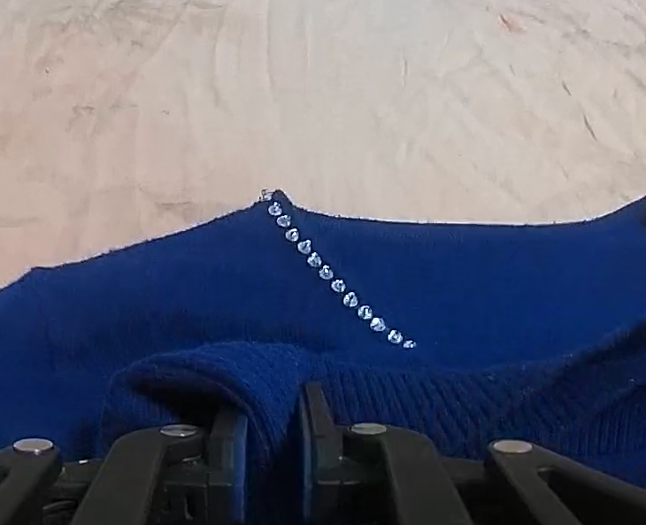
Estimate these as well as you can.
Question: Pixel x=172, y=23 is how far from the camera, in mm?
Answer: 345

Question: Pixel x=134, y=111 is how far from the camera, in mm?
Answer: 285

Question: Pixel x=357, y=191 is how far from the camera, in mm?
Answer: 271

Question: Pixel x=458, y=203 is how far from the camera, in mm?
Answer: 279

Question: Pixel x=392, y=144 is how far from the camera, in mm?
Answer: 299

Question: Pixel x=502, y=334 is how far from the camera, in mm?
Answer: 227

